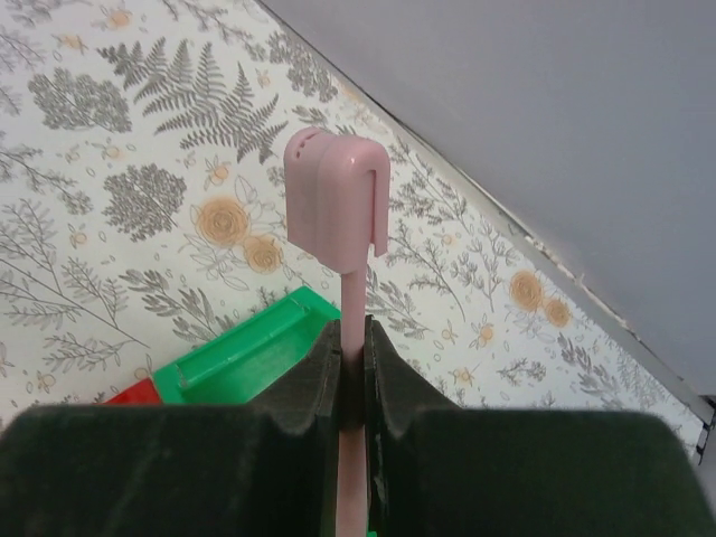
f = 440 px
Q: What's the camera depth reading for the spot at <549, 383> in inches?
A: 16.3 inches
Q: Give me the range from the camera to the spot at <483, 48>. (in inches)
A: 13.6 inches
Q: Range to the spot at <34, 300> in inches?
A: 11.6 inches
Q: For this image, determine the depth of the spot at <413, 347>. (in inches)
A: 14.9 inches
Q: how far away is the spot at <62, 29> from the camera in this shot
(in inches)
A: 13.5 inches
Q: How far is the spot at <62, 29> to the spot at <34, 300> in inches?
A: 8.5 inches
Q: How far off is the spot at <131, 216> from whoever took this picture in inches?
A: 12.9 inches
